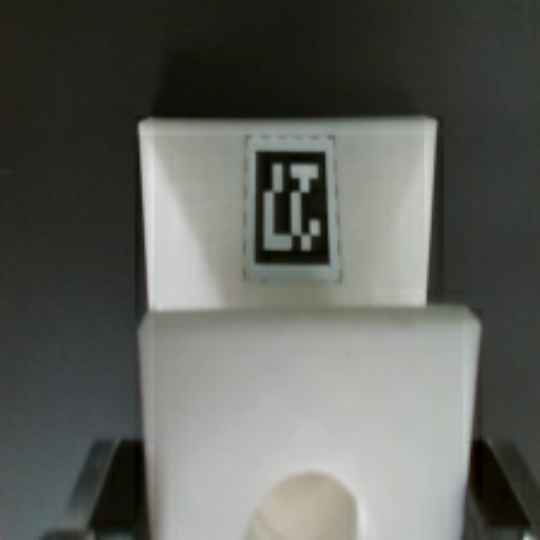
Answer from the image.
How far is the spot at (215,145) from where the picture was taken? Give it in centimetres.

11 centimetres

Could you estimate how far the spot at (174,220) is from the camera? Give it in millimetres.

111 millimetres

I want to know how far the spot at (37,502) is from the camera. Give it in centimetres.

14 centimetres

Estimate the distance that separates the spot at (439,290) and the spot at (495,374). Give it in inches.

1 inch

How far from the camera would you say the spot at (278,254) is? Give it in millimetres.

110 millimetres

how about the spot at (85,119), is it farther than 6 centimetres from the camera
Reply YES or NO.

YES

